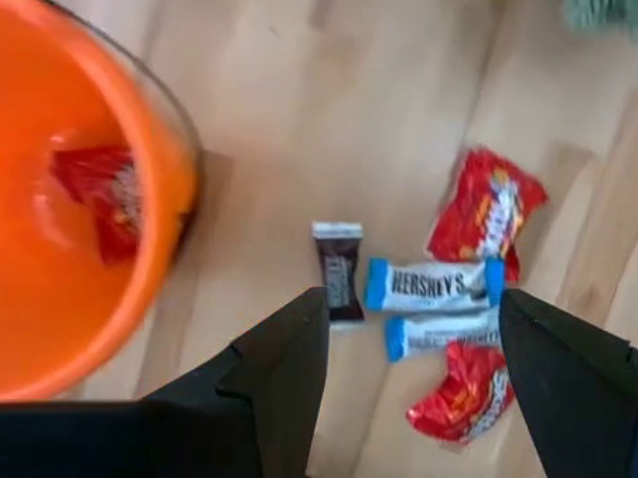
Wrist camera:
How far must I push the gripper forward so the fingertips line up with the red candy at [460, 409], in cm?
About 14.9 cm.
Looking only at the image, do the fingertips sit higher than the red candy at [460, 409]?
Yes.
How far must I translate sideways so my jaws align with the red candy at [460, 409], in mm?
46 mm to the right.
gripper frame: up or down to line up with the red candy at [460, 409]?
Down.
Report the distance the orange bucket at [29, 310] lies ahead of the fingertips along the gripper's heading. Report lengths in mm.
About 115 mm.
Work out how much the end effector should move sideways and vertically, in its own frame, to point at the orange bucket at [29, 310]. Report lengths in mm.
195 mm to the left, 69 mm down.
